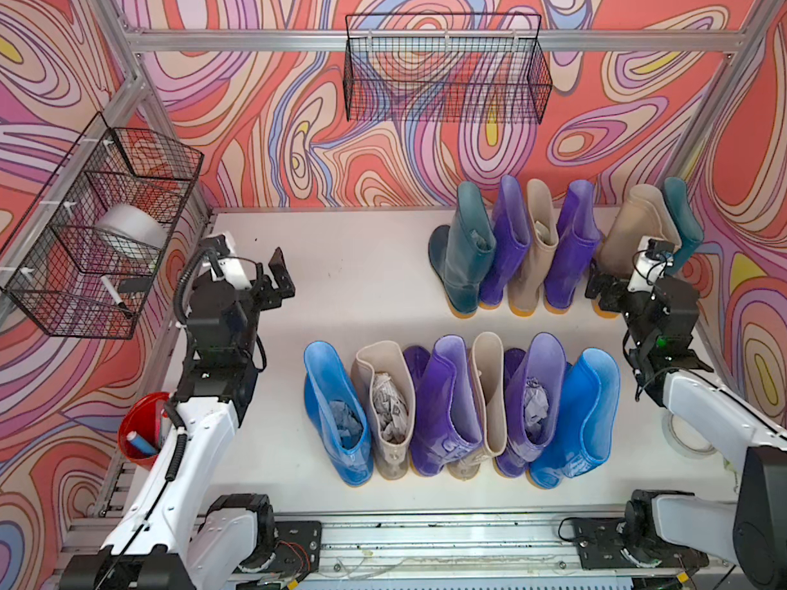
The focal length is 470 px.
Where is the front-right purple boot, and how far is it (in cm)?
(533, 377), 75.4 cm
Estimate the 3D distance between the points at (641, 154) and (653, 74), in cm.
21.3
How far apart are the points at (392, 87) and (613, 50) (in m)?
0.459
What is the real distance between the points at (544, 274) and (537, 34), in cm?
45.1
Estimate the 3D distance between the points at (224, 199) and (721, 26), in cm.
117.8
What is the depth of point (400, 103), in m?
1.041
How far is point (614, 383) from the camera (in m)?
0.648
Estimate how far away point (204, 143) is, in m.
1.095
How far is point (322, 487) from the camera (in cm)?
81.3
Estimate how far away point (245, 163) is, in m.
1.152
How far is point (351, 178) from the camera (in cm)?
119.4
